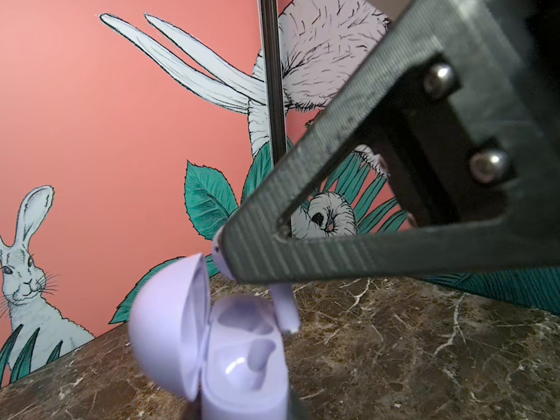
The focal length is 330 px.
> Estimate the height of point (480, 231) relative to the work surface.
12.7 in
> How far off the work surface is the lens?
13.9 in
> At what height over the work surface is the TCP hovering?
10.9 in
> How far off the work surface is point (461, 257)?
12.6 in
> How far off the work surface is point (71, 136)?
13.7 in
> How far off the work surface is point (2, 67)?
18.1 in
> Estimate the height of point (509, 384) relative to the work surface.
0.0 in
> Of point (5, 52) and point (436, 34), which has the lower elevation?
point (436, 34)
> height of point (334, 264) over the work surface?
12.5 in
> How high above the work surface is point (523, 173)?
13.2 in
